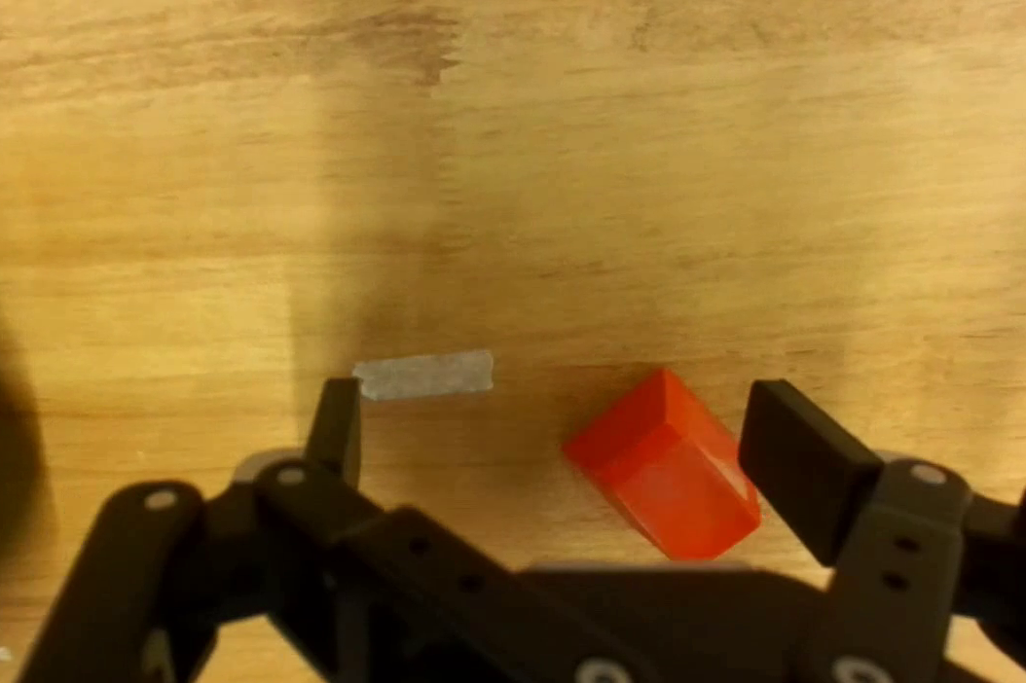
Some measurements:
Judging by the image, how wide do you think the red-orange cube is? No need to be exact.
Around 5 cm
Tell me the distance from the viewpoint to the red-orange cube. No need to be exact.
Around 18 cm
